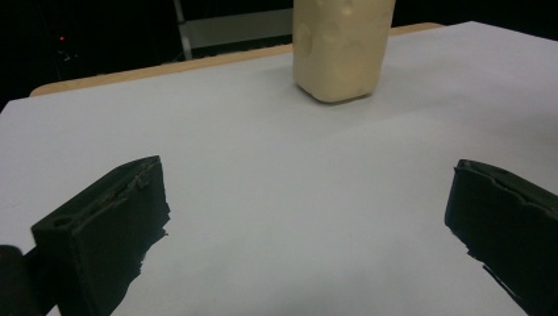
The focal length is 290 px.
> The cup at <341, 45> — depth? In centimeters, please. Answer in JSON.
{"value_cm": 27.4}
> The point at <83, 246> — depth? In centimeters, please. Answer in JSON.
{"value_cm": 5.6}
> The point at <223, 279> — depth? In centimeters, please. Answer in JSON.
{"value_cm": 16.4}
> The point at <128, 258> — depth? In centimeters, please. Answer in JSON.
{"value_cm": 6.9}
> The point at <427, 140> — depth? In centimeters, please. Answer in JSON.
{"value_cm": 26.7}
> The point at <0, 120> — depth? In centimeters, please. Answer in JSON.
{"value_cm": 30.7}
